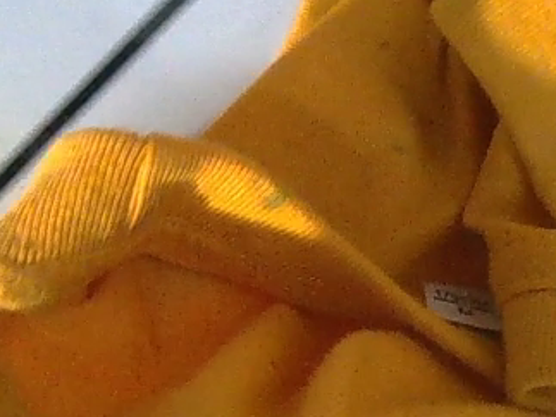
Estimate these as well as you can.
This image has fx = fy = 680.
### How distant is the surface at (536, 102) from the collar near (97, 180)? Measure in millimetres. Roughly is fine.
Around 78 mm.

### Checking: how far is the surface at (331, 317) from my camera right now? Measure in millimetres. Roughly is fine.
Around 115 mm.

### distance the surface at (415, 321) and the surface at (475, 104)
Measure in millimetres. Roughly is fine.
Around 48 mm.

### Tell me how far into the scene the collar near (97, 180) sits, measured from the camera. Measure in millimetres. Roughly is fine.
Around 94 mm.

